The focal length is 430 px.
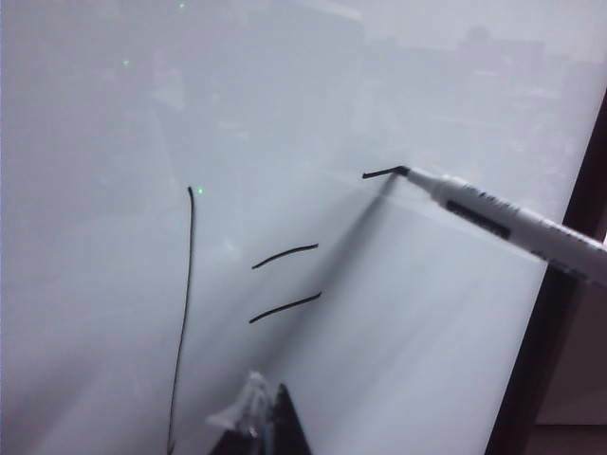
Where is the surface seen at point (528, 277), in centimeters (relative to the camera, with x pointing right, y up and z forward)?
(15.9, -3.5, 31.6)

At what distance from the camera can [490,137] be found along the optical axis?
0.235m

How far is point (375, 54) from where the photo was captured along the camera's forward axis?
6.97 inches

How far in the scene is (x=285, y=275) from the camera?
0.195 m

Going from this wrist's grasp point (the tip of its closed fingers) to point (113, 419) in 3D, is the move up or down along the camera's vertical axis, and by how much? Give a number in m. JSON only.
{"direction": "down", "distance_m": 0.039}

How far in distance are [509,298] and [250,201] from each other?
22.8cm

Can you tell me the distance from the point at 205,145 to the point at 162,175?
0.018 m

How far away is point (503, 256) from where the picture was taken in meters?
0.286

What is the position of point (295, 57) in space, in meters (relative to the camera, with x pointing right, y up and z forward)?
(-0.006, 0.063, 0.159)

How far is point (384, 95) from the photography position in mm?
187

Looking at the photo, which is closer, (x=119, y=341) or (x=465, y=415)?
(x=119, y=341)

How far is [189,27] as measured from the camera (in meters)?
0.137

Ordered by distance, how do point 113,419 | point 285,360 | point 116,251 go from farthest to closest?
point 285,360
point 113,419
point 116,251

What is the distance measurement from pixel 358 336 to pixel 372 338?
0.012m

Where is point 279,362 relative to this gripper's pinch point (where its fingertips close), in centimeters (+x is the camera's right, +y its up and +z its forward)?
(-0.7, -2.8, 11.8)

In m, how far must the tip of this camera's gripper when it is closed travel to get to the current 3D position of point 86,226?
0.089

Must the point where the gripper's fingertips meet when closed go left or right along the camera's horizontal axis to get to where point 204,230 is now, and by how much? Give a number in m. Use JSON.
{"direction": "left", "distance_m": 0.032}

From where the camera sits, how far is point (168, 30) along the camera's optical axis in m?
0.134

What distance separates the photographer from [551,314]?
336mm

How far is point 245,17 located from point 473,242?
187mm

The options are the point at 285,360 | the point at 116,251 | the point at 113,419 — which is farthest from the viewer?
the point at 285,360

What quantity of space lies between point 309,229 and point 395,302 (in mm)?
83

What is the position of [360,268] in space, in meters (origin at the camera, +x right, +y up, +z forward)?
(0.025, -0.020, 0.219)

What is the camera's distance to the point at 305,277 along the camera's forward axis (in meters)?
0.201

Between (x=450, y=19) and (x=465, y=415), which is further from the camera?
(x=465, y=415)

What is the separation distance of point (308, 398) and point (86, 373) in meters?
0.117

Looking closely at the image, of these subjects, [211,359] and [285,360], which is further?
[285,360]
